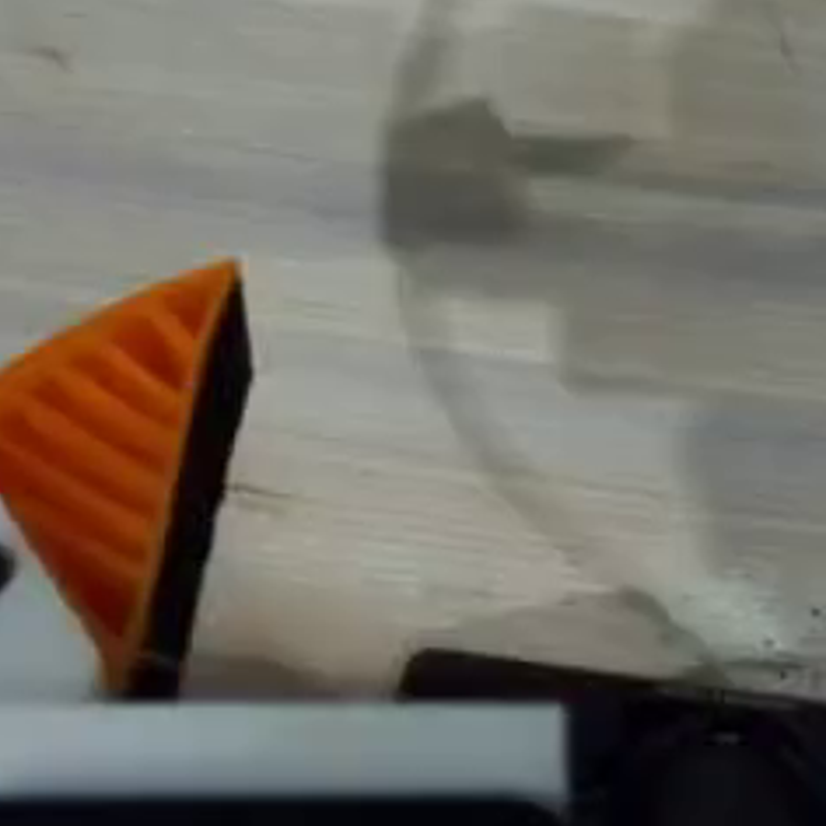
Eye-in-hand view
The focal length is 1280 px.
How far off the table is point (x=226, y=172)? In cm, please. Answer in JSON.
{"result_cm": 0.0}
